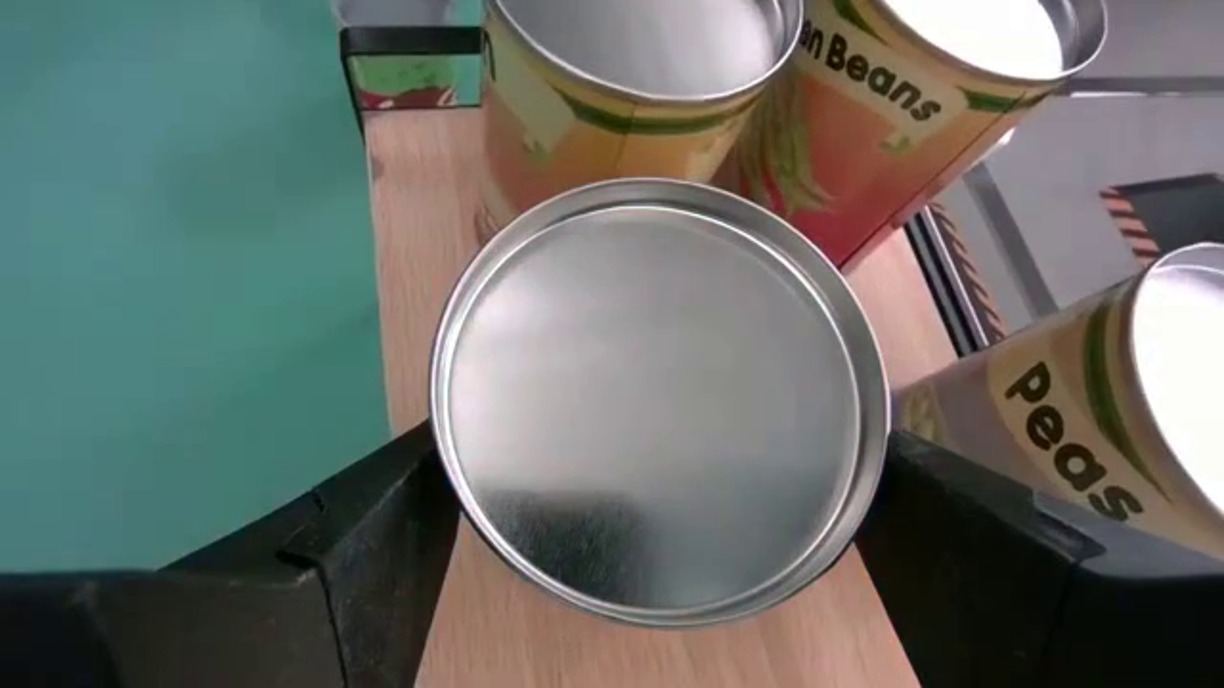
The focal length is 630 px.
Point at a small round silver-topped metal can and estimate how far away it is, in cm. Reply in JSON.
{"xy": [660, 394], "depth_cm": 9.7}
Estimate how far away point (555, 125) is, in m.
0.13
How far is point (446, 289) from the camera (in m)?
0.20
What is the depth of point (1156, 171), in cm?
177.2
